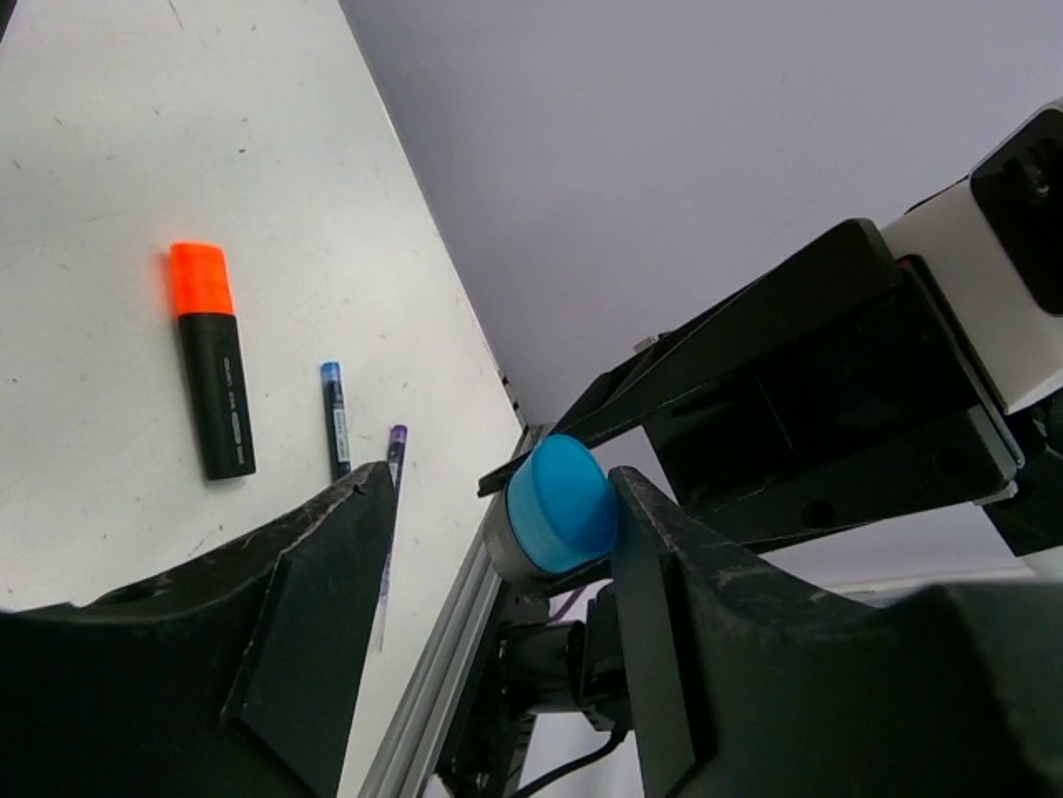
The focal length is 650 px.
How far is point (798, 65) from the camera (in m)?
0.496
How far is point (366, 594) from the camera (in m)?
0.129
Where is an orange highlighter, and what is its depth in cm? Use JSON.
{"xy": [211, 361], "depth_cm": 28.2}
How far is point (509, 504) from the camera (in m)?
0.149
